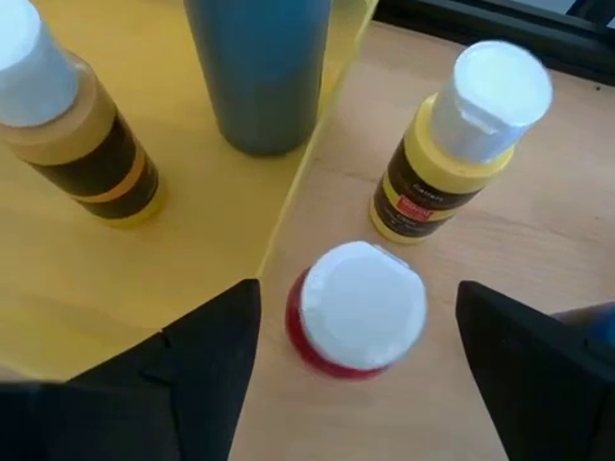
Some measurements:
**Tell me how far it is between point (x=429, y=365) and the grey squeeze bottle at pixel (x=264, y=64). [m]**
0.138 metres

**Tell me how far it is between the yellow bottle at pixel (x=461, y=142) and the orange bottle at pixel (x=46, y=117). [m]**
0.114 metres

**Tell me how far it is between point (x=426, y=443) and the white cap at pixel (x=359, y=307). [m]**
0.115 metres

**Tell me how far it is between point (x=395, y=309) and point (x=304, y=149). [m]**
0.134 metres

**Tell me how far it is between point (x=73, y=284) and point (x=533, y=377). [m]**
0.178 metres

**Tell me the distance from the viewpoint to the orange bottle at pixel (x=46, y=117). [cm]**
11.4 centimetres

